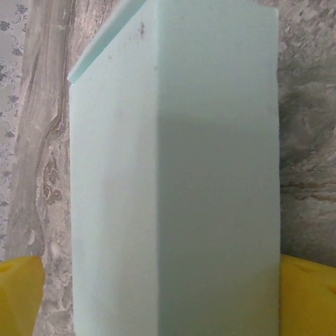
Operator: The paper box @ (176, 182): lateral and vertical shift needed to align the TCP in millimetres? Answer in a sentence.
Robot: The lateral and vertical move bringing the gripper in line with the paper box @ (176, 182) is 6 mm to the right and 41 mm up.
